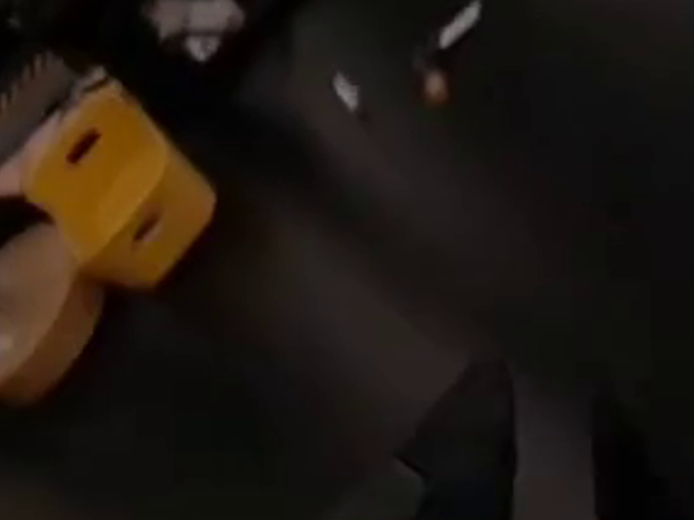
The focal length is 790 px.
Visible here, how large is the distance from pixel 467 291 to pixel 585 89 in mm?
133

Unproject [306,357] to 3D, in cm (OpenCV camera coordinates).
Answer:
(-2.1, 5.6, 46.2)

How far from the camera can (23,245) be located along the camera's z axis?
652 mm

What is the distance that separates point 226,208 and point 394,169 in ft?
0.468

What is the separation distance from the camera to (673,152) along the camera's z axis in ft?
1.239

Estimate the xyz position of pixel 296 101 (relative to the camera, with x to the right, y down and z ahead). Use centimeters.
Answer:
(-3.4, -11.5, 58.7)

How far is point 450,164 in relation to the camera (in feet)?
1.525

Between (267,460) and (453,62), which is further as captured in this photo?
(453,62)

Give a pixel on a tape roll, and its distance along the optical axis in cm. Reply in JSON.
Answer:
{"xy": [13, 311], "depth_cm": 61.4}

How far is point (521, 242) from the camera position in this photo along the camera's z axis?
40.8 cm

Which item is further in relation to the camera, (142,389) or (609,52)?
(142,389)

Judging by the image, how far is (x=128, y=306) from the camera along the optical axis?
591mm

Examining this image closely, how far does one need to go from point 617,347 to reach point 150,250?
336 mm

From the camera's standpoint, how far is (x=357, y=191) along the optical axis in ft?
1.646

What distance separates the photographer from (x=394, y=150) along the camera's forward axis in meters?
0.500

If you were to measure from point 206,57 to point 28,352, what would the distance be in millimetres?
267

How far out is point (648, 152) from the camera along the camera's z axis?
386 millimetres

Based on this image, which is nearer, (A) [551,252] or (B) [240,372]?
(A) [551,252]
